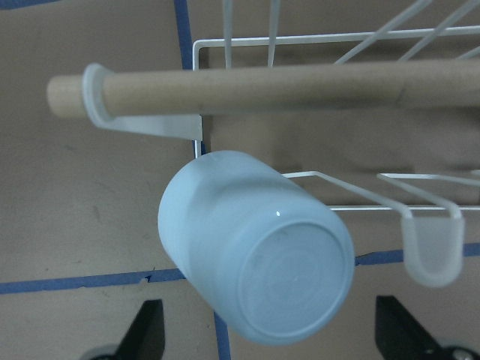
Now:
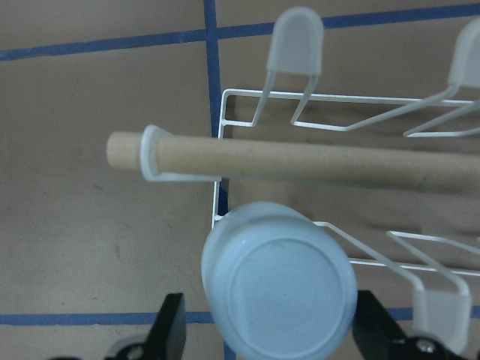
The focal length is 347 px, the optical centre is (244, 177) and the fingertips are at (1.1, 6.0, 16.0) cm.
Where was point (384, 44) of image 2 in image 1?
out of view
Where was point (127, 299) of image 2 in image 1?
[111, 260]
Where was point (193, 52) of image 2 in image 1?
[159, 2]
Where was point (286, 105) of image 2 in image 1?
[262, 52]
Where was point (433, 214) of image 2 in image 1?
[426, 151]
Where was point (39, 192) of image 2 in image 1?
[10, 157]
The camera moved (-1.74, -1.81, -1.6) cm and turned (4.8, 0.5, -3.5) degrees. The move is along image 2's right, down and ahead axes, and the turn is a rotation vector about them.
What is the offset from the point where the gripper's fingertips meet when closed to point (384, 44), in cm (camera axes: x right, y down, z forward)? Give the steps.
Match in image 1: out of view, so can't triangulate
Estimated depth: about 28.1 cm
Right of the camera = (x - centre x) * depth / focal length = (384 - 244) * 28.1 / 347 = 11.3 cm
Down from the camera = (y - centre y) * depth / focal length = (44 - 177) * 28.1 / 347 = -10.8 cm
From the fingertips = (right, down, depth) - fingertips = (11.3, -10.8, 28.1) - (1.1, 6.0, 16.0) = (10.2, -16.8, 12.1) cm
Would the fingertips close on that exact spot? no
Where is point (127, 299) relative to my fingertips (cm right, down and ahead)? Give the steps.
Match in image 1: (111, 260)
Lens distortion: small
Without the rotation = (111, 260) rotated by (-4.8, -0.5, 3.5) degrees = (99, 283)
Shift in x = 99 - 127 = -28 px
Pixels from centre = 99 - 244 = -145 px
Depth = (focal length * move right - pixels from centre * move ahead) / shift = (347 * (-1.74) - (-145) * (-1.6)) / (-28) = (-603.78 - 232) / (-28) = -835.78 / (-28) = 29.8 cm
Right of the camera = (x - centre x) * depth / focal length = (127 - 244) * 29.8 / 347 = -10.0 cm
Down from the camera = (y - centre y) * depth / focal length = (299 - 177) * 29.8 / 347 = 10.5 cm
From the fingertips = (right, down, depth) - fingertips = (-10.0, 10.5, 29.8) - (1.1, 6.0, 16.0) = (-11.1, 4.5, 13.8) cm
Would the fingertips close on that exact spot? no
